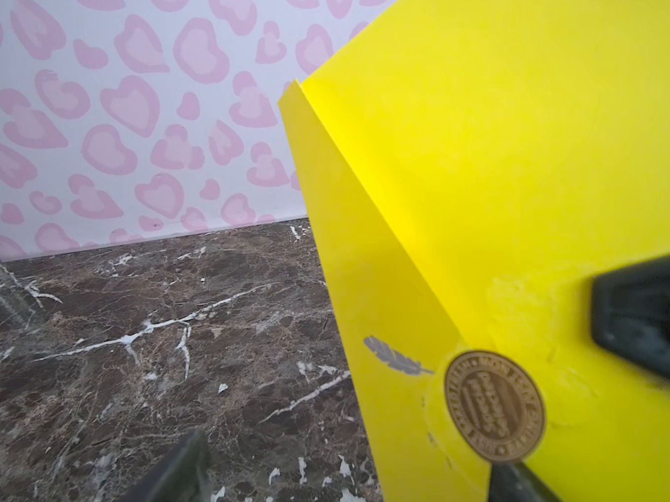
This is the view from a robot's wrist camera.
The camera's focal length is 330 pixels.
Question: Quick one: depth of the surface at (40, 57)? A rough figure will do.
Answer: 0.41 m.

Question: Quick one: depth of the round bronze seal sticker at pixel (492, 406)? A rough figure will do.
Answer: 0.07 m.

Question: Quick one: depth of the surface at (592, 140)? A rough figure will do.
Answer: 0.06 m.

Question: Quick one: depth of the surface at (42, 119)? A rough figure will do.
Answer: 0.45 m.

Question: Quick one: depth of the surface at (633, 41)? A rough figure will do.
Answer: 0.06 m.

